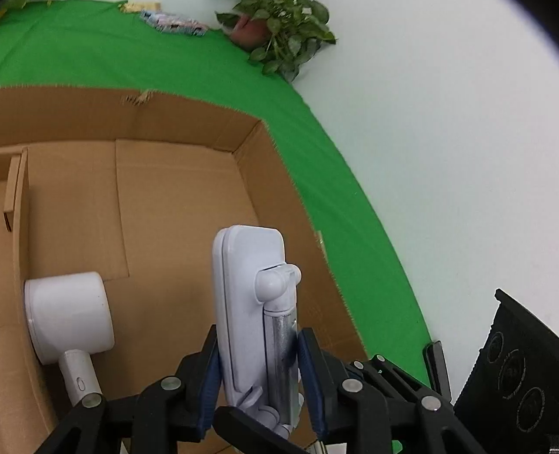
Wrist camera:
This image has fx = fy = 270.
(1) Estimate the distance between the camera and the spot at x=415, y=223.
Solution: The range from the camera to the spot at x=415, y=223 is 60.4 centimeters.
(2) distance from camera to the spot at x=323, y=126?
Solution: Relative to the camera, the spot at x=323, y=126 sits at a depth of 79.8 centimeters.
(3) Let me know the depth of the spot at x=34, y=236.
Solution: The spot at x=34, y=236 appears at a camera distance of 16.0 centimeters.
